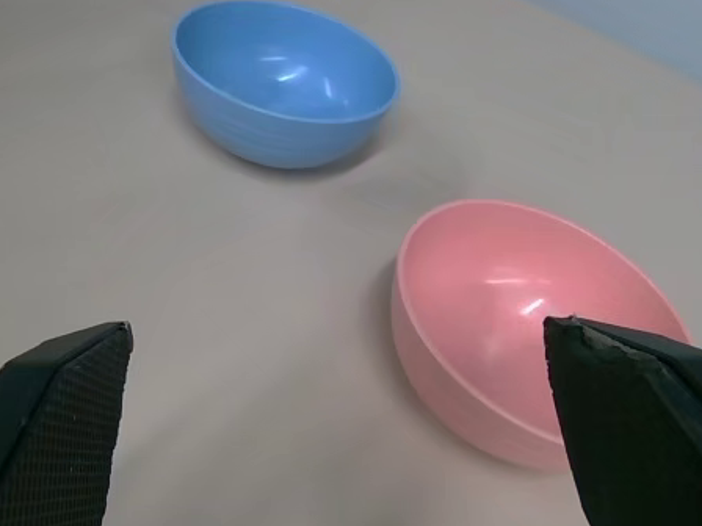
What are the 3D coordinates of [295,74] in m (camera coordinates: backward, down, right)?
(-0.388, -0.118, -0.035)

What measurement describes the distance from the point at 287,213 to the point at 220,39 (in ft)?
0.390

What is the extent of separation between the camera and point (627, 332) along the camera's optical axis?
0.090 m

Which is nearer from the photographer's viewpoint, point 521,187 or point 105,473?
point 105,473

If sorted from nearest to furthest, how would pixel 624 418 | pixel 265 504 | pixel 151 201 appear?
pixel 624 418, pixel 265 504, pixel 151 201

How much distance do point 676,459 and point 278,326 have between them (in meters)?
0.212

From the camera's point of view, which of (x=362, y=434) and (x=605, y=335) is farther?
(x=362, y=434)

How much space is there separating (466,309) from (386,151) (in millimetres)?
133

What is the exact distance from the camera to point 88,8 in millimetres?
406

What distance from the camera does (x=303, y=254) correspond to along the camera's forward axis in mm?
306

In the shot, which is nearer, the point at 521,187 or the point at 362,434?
the point at 362,434

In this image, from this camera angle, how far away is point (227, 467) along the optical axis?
0.218 m

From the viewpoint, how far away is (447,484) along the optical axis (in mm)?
242

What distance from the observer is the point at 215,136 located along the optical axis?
1.050 ft

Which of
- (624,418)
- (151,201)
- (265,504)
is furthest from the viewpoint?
(151,201)

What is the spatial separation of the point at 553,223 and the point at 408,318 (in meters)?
0.110

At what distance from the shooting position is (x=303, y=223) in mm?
322

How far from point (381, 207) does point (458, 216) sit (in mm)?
68

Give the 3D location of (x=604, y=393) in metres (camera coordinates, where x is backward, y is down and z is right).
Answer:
(-0.085, 0.017, 0.033)

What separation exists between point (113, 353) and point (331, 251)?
0.741 feet

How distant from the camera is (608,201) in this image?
0.431 m

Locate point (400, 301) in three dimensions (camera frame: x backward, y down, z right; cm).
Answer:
(-24.0, 1.5, 1.8)

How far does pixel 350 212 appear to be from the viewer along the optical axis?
13.35 inches
